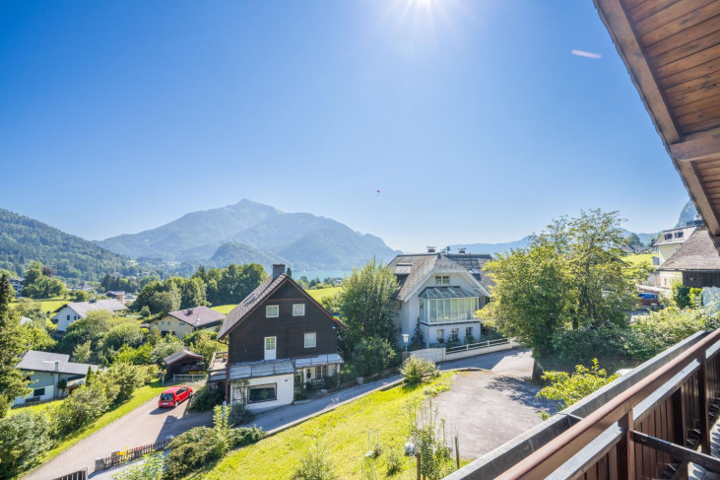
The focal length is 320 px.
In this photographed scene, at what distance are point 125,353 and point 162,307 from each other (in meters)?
35.3

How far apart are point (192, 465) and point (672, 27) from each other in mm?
18335

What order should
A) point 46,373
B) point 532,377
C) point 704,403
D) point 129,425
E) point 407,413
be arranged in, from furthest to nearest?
point 46,373, point 129,425, point 532,377, point 407,413, point 704,403

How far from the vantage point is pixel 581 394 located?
296 inches

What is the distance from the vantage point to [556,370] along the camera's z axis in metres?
16.1

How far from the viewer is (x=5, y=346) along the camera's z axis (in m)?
21.2

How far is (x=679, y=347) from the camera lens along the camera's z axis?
4.23 metres

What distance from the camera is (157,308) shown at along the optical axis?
221 feet

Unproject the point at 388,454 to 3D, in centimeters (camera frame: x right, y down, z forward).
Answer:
(90, 687, 1006)

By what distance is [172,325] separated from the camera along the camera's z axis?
5075 centimetres

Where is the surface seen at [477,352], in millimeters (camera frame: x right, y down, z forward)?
(9522, 9181, 25943)

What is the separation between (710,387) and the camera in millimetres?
4717

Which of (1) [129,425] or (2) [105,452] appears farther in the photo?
(1) [129,425]

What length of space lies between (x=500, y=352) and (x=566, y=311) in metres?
11.0

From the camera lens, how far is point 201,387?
2624cm

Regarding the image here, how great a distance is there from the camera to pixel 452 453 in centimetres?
938

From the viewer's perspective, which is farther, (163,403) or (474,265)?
(474,265)

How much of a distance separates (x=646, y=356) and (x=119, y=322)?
64345 millimetres

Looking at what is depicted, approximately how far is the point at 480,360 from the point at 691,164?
906 inches

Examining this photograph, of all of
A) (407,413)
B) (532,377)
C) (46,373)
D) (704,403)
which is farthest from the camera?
(46,373)

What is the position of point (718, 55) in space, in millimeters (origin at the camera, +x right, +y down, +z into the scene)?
(3524, -1809, 3222)

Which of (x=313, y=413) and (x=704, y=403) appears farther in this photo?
(x=313, y=413)

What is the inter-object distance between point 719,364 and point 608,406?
5.49 m
